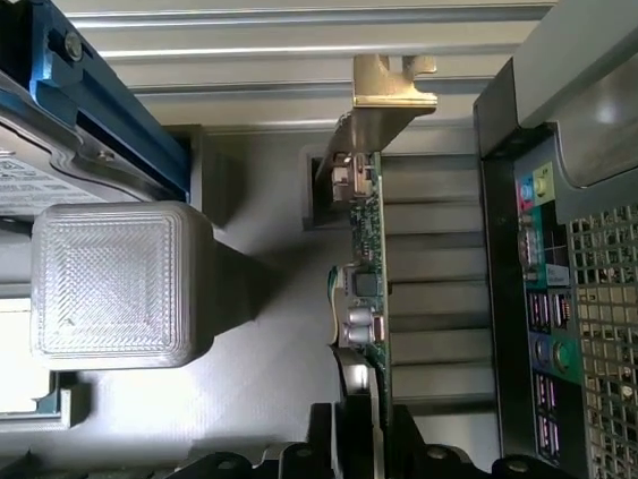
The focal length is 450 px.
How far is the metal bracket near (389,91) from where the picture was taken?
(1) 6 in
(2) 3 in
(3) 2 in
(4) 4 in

(4) 4 in

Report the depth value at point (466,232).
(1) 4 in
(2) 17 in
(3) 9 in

(3) 9 in

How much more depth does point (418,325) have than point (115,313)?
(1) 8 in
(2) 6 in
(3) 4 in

(2) 6 in

